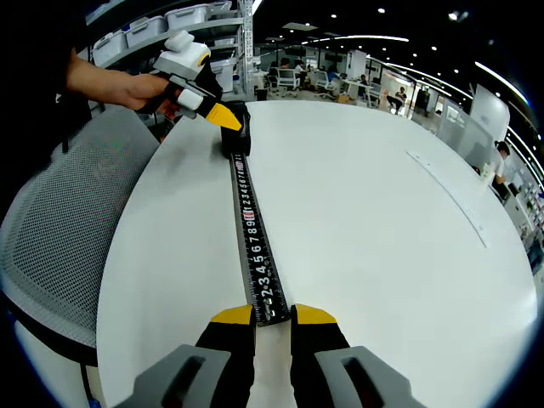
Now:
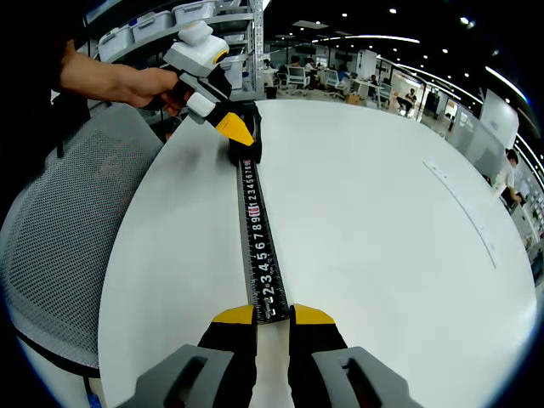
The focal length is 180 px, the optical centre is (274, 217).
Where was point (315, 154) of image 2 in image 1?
[303, 148]
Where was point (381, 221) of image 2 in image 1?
[365, 205]
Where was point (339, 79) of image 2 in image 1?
[329, 80]
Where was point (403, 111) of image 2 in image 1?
[393, 110]
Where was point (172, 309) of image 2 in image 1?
[172, 288]
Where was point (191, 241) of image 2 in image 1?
[189, 227]
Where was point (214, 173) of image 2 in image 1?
[209, 168]
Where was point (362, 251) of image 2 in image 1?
[348, 230]
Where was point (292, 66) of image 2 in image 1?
[282, 68]
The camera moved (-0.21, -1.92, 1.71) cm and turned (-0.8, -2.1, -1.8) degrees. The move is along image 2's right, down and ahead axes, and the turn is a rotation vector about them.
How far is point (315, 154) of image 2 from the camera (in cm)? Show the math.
Same point in image 1: (303, 148)
Lens distortion: small
With the camera's turn undone = (303, 148) rotated by (0.8, 2.1, 1.8) degrees = (312, 146)
Disparity in y = 146 - 154 = -8 px, too small to triangulate
Estimated depth ~ 27.4 cm
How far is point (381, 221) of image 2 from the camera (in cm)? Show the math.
Same point in image 1: (365, 205)
Lens distortion: too large to triangulate
Estimated depth ~ 18.5 cm
